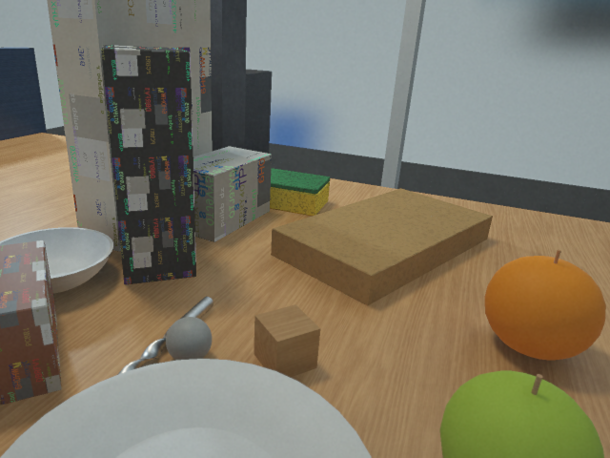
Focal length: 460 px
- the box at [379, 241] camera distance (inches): 18.2
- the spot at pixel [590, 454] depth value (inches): 8.1
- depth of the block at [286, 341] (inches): 11.9
